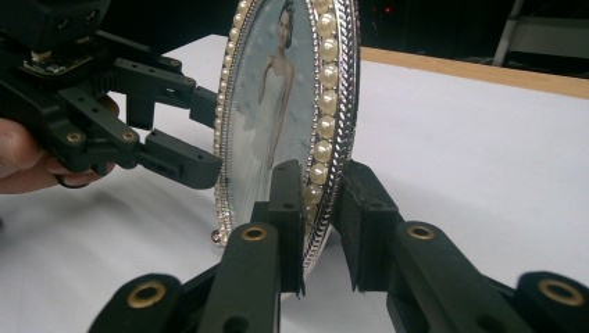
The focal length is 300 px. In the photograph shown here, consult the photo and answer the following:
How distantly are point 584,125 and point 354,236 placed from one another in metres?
0.326

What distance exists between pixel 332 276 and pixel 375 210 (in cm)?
12.6

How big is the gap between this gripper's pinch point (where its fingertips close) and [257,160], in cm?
6.3

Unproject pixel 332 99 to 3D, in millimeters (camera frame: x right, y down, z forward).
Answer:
(11, -20, 88)

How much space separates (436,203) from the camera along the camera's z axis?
224 millimetres

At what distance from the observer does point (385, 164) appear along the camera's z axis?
261 mm

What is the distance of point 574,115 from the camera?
29.2cm

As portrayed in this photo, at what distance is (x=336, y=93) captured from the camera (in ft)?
0.289

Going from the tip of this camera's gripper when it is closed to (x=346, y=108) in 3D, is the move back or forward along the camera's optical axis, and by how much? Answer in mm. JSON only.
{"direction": "back", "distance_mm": 24}

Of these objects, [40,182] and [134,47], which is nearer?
[134,47]

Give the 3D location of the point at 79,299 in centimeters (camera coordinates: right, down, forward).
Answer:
(-13.6, 8.5, 19.1)

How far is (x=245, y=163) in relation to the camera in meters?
0.178

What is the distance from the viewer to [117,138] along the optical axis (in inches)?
6.24

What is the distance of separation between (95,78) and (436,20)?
1734mm

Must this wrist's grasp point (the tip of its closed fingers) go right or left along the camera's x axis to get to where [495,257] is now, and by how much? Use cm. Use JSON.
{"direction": "right", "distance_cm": 11.7}

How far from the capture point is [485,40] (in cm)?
146.7

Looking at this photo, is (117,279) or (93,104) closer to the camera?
(93,104)

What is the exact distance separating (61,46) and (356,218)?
0.614ft

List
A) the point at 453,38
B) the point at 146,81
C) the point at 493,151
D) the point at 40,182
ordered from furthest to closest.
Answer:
the point at 453,38 → the point at 493,151 → the point at 40,182 → the point at 146,81

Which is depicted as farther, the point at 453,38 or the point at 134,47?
the point at 453,38

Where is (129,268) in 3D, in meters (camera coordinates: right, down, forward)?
(-0.112, 0.070, 0.204)

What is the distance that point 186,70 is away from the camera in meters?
0.462

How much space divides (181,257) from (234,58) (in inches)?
5.38

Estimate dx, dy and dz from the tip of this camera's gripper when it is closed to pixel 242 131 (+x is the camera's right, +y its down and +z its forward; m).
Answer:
(-0.039, -0.027, 0.067)

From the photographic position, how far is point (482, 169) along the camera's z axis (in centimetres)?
24.6

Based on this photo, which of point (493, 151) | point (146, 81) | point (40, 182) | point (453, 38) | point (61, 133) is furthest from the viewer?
point (453, 38)

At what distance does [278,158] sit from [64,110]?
12.2 cm
